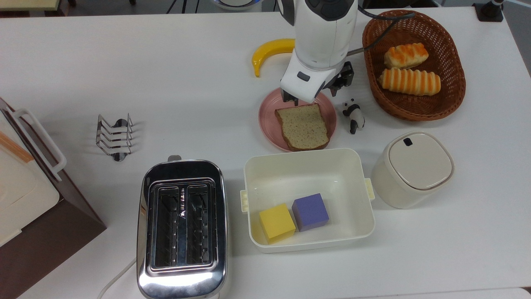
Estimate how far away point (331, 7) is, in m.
0.48
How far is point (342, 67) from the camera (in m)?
0.72
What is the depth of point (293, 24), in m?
0.58
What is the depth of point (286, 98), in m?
0.76
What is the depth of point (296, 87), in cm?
61.3
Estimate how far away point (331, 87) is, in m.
0.75
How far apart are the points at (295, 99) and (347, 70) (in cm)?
12.0
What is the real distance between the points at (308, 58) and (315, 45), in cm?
5.2
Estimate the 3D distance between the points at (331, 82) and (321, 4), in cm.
22.1
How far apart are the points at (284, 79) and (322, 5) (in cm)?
16.2
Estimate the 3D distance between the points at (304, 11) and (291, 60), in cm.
13.0
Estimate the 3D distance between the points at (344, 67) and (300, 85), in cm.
15.5
